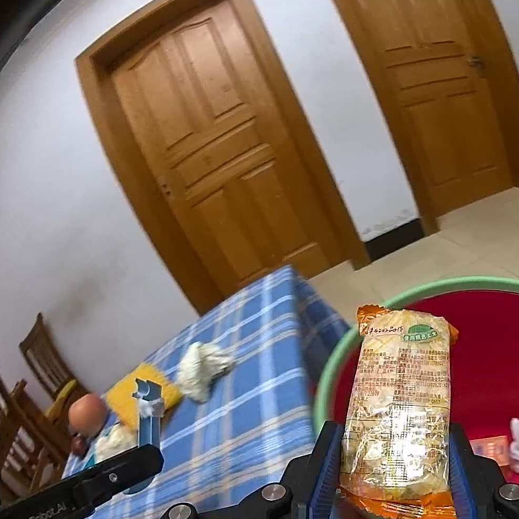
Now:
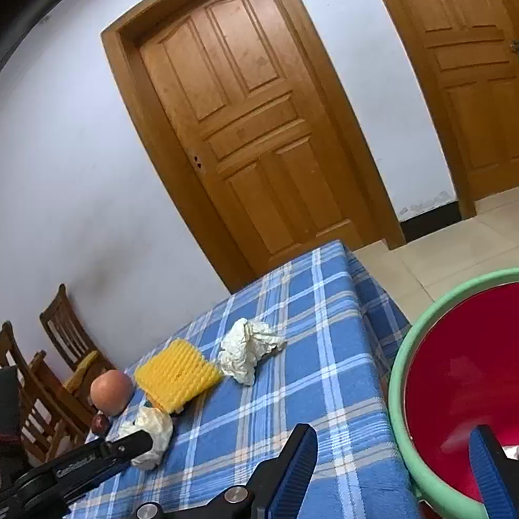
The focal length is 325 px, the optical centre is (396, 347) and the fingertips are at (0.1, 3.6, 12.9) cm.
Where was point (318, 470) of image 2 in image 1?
[256, 470]
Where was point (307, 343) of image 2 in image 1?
[253, 361]
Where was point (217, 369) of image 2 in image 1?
[177, 389]
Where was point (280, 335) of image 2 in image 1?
[231, 356]
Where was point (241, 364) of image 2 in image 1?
[195, 383]
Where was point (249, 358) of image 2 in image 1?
[202, 377]
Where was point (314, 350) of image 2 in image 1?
[258, 367]
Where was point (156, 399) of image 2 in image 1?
[126, 417]
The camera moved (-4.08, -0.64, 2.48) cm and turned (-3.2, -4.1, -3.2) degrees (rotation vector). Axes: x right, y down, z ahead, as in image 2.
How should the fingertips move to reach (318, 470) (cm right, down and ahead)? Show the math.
Same point in image 1: (256, 470)
Lens distortion: too large to triangulate
Depth by eye: about 18.6 cm
Right of the camera: about -4.8 cm
Down from the camera: about 7.6 cm
Offset = (right, down, depth) - fingertips = (-4.8, 7.6, 18.6) - (0.1, 3.6, 12.9) = (-4.9, 4.0, 5.7) cm
Would the fingertips close on that exact spot? no
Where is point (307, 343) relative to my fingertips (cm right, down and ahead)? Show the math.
Same point in image 1: (253, 361)
Lens distortion: too large to triangulate
Depth by eye: about 28.6 cm
Right of the camera: about -8.0 cm
Down from the camera: about -0.3 cm
Offset = (right, down, depth) - fingertips = (-8.0, -0.3, 28.6) - (0.1, 3.6, 12.9) = (-8.1, -3.9, 15.7) cm
Would the fingertips close on that exact spot? no
